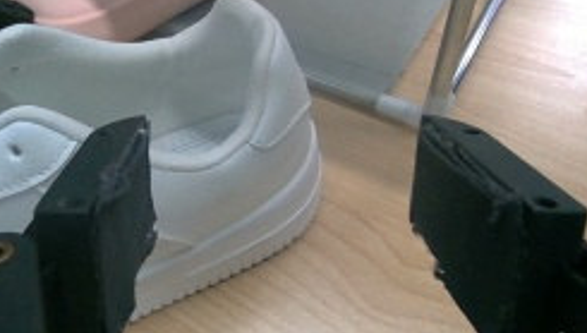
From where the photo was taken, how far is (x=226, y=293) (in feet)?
0.75

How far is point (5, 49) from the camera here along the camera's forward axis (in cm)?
17.4

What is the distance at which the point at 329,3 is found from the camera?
357 millimetres

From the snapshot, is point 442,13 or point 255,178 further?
point 442,13

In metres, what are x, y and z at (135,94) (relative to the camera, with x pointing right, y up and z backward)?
(-0.070, 0.032, -0.222)

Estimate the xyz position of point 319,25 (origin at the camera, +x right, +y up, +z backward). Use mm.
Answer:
(17, 94, -341)

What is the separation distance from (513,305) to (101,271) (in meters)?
0.06

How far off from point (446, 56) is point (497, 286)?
0.18 metres

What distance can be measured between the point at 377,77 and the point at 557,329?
240 mm

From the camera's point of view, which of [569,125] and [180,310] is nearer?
[180,310]

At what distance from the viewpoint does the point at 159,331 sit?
0.22m

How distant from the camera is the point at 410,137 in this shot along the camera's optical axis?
0.931 ft

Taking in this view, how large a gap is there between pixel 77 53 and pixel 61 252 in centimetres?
14.7

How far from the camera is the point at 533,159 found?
0.28 metres

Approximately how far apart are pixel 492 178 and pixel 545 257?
14 millimetres

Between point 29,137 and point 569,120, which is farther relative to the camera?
point 569,120

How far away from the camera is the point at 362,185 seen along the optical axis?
26.4 centimetres

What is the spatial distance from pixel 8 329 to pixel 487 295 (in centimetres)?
6.7

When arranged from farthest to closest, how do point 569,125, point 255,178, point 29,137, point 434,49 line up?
point 434,49 > point 569,125 > point 255,178 > point 29,137

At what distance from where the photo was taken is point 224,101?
24.0cm

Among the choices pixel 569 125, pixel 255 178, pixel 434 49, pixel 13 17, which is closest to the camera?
pixel 255 178

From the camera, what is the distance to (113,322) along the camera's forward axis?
73 mm

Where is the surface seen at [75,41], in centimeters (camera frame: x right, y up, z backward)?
(-8.4, 4.8, -19.0)
